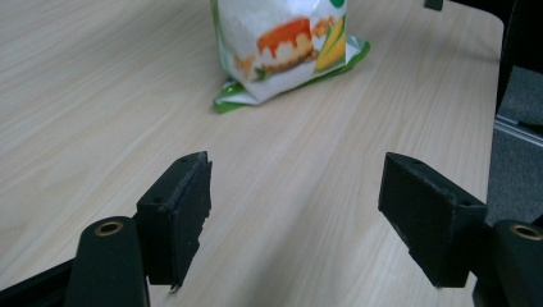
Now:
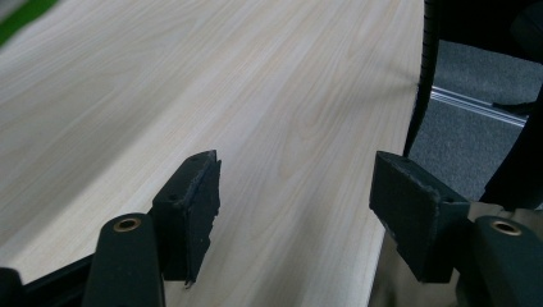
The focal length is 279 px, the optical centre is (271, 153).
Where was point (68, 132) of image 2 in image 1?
[127, 157]
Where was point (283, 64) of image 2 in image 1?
[348, 92]
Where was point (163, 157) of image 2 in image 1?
[230, 195]
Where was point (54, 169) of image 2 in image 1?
[115, 201]
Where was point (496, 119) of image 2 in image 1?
[520, 138]
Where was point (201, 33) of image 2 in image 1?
hidden
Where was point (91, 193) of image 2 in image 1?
hidden
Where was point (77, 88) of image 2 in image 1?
[133, 105]
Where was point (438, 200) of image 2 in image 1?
on the gripper
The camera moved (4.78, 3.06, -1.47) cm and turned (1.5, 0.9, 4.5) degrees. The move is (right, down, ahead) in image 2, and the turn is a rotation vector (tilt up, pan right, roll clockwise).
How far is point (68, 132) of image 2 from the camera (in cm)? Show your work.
Match in image 1: (127, 157)
Lens distortion: small
Corrected for the turn = (127, 157) rotated by (-1.5, -0.9, -4.5) degrees = (122, 176)
Parallax in x = 122 - 68 = 54 px
Pixels from centre = 122 - 271 = -149 px
Depth = (focal length · move right - pixels from centre · move ahead) / parallax = (279 · 4.78 - (-149) · (-1.47)) / 54 = (1333.62 - 219.03) / 54 = 1114.59 / 54 = 20.6 cm
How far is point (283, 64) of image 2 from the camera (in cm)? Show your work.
Match in image 1: (348, 92)
Lens distortion: small
Corrected for the turn = (348, 92) rotated by (-1.5, -0.9, -4.5) degrees = (338, 94)
Parallax in x = 338 - 283 = 55 px
Pixels from centre = 338 - 271 = 67 px
Depth = (focal length · move right - pixels from centre · move ahead) / parallax = (279 · 4.78 - 67 · (-1.47)) / 55 = (1333.62 - (-98.49)) / 55 = 1432.11 / 55 = 26.0 cm
